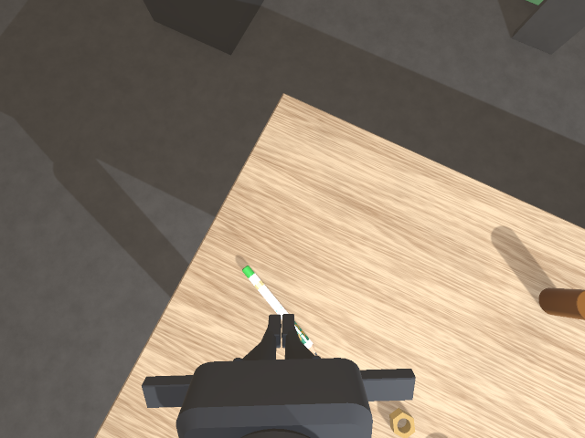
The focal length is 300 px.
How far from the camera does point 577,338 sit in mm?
297

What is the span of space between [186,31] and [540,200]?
4.950 feet

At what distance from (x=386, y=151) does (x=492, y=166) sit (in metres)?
1.048

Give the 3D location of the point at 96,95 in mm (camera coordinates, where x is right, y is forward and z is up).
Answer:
(-767, 1174, 485)

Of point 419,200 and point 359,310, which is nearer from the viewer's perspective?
point 359,310

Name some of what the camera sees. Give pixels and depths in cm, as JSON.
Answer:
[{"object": "cylinder", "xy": [563, 302], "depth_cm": 27.6}, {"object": "nut", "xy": [408, 426], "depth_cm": 27.6}, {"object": "pencil", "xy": [276, 305], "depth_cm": 29.2}]

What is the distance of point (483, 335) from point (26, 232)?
1380 millimetres

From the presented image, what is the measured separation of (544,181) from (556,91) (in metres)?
0.388

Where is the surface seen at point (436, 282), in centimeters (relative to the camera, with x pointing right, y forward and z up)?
(14.7, 30.6, -6.5)

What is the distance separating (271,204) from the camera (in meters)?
0.319

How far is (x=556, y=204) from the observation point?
1.115 m

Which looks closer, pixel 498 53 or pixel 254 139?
pixel 254 139

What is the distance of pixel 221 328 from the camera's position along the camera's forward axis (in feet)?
0.968

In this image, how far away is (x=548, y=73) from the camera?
1.215 metres

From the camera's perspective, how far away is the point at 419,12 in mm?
1260

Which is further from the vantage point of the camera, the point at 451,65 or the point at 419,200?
the point at 451,65

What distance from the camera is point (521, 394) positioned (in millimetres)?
287

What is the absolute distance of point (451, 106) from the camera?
46.57 inches
